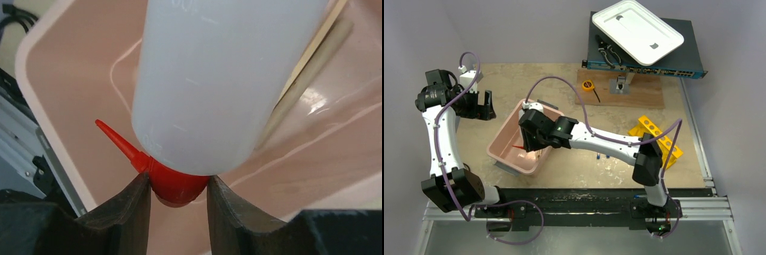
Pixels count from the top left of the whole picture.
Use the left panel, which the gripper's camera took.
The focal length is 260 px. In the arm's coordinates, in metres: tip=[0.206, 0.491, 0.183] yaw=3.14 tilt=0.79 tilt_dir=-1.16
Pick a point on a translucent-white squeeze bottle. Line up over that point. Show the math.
Translucent-white squeeze bottle: pixel (225, 68)
Going straight down, the gripper lands at: (179, 178)
Gap right in the picture ≈ 0.038 m
Gap up in the picture ≈ 0.052 m
Picture right, in the arm's axes = (cos(yaw), sin(yaw)) = (cos(3.14), sin(3.14)) = (-1.000, 0.002)
Picture up, in the arm's axes = (-sin(yaw), cos(yaw)) = (-0.002, -1.000)
Move = gap right × picture right + gap up × picture up = 0.038 × (-1.000, 0.002) + 0.052 × (-0.002, -1.000) = (-0.038, -0.052) m
Goal = tip + move = (0.206, 0.491) + (-0.038, -0.052) = (0.168, 0.439) m
Distance to move = √((-0.038)² + (-0.052)²) = 0.064 m
Lined up to begin with (within 0.02 m)? 0.064 ≥ 0.02, so no
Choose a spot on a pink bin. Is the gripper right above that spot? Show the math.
Pink bin: pixel (47, 116)
Going straight down, the gripper lands at: (179, 178)
Gap right in the picture ≈ -0.118 m
Gap up in the picture ≈ 0.033 m
Picture right, in the arm's axes = (cos(yaw), sin(yaw)) = (cos(3.14), sin(3.14)) = (-1.000, 0.002)
Picture up, in the arm's axes = (-sin(yaw), cos(yaw)) = (-0.002, -1.000)
Move = gap right × picture right + gap up × picture up = -0.118 × (-1.000, 0.002) + 0.033 × (-0.002, -1.000) = (0.118, -0.033) m
Goal = tip + move = (0.206, 0.491) + (0.118, -0.033) = (0.324, 0.458) m
Distance to move = √(0.118² + (-0.033)²) = 0.123 m
Lined up (within 0.02 m)? 0.123 ≥ 0.02, so no
